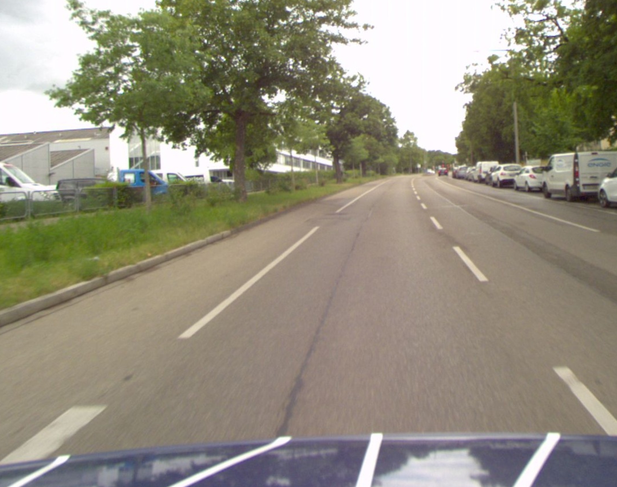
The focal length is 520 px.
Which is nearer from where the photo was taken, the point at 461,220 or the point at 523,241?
the point at 523,241

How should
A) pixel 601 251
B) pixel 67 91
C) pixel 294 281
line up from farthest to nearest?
pixel 67 91 > pixel 601 251 > pixel 294 281

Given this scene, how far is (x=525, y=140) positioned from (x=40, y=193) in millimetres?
45120

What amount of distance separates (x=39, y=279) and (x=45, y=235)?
2.98m

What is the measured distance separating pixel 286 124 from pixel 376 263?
19.2m

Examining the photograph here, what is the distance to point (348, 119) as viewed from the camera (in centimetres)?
4651

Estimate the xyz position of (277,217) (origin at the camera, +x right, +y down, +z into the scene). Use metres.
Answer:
(-0.95, -0.98, 18.74)

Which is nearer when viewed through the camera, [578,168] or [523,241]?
[523,241]

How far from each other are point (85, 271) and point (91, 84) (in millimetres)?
7084

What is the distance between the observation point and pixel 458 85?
239 feet

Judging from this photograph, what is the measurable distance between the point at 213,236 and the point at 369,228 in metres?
4.16

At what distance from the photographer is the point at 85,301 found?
7538mm

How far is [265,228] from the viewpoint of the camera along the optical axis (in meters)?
15.9

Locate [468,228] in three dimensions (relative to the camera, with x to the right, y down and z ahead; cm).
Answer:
(450, -43, 1408)

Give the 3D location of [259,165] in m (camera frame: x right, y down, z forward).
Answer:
(-4.06, -7.21, 48.08)

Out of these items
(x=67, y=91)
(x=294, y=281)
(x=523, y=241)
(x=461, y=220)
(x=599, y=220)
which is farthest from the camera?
(x=461, y=220)

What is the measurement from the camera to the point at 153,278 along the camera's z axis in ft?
30.1

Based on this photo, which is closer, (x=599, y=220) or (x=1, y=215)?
(x=599, y=220)

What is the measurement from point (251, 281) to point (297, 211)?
527 inches

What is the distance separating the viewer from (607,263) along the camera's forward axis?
329 inches

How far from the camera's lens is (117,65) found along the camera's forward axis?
12.7 meters

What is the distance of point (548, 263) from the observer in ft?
28.6

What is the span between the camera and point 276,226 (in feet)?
53.4
